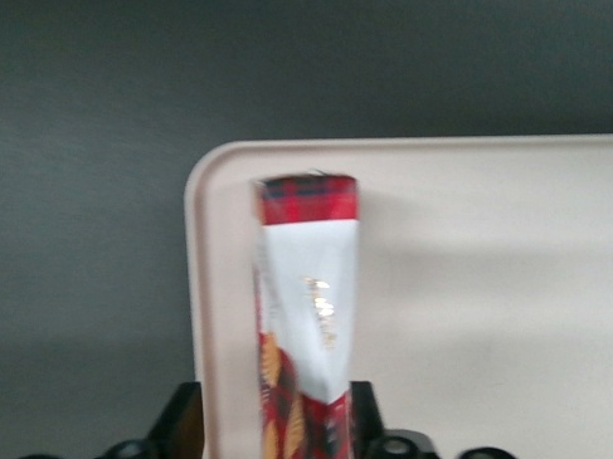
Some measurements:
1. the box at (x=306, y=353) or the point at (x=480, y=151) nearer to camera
the box at (x=306, y=353)
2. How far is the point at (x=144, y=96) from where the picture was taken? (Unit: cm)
28.7 centimeters
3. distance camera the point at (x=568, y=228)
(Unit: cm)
31.8 centimeters
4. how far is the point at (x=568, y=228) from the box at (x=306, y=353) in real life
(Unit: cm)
22.2 centimeters
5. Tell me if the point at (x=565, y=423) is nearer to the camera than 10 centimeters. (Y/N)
N
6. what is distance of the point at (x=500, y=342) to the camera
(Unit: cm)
31.7 centimeters
